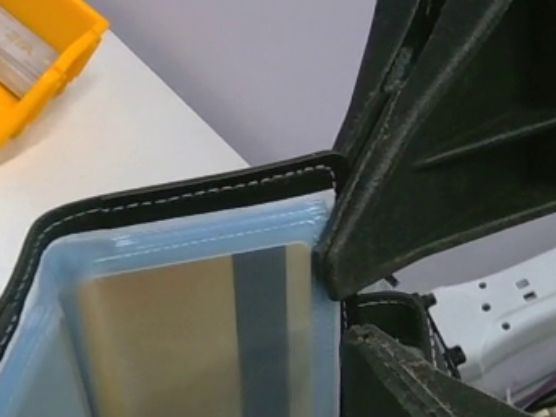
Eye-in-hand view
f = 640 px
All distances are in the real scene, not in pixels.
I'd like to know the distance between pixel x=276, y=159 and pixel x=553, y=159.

624 millimeters

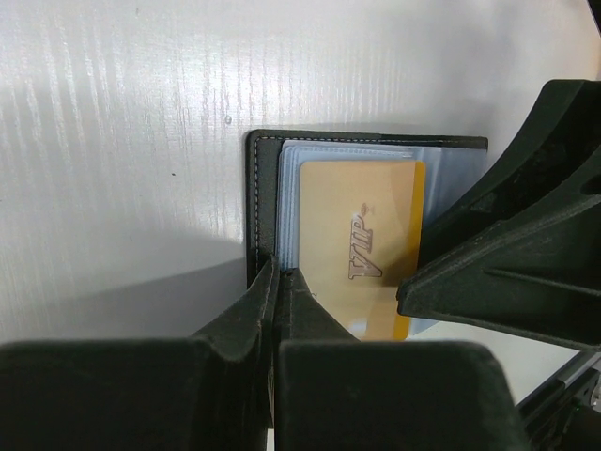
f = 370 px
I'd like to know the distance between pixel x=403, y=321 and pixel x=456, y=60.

144 millimeters

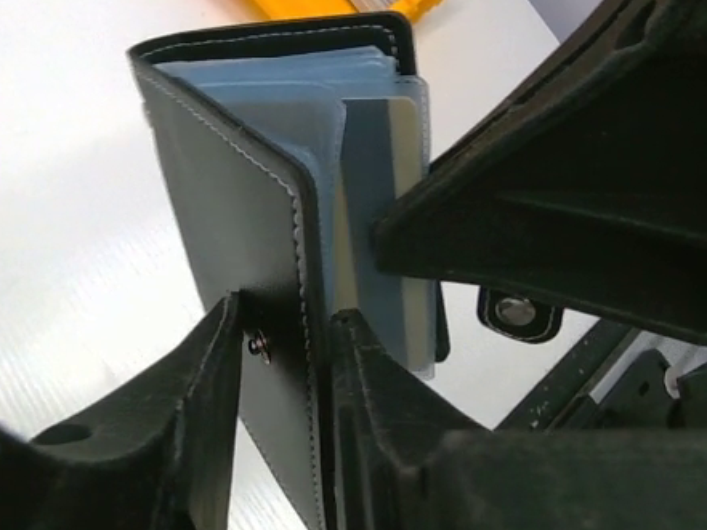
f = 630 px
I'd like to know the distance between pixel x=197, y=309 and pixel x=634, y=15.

298 millimeters

